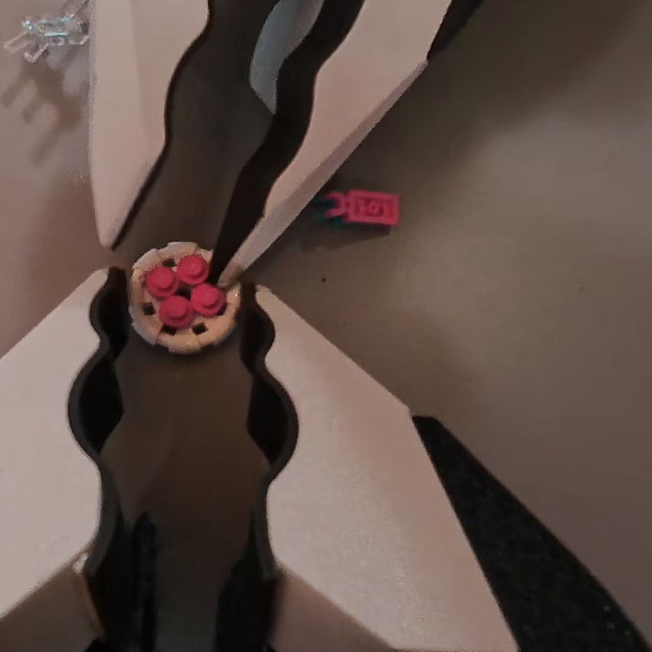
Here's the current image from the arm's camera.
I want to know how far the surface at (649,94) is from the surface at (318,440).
17cm
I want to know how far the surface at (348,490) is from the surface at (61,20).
16cm
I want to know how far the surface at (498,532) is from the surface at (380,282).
9cm
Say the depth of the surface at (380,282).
17cm
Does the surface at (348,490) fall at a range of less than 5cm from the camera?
no
